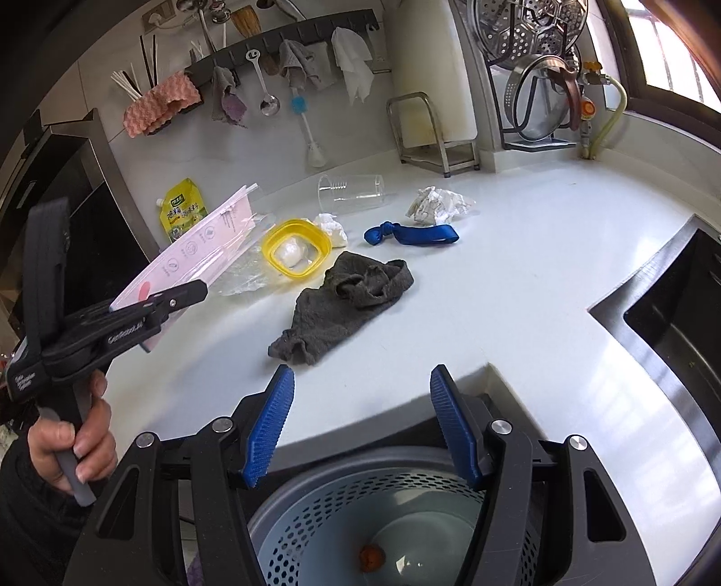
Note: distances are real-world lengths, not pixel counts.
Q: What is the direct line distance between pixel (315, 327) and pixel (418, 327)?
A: roughly 79 mm
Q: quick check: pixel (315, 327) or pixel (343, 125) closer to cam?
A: pixel (315, 327)
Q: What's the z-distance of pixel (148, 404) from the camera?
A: roughly 218 mm
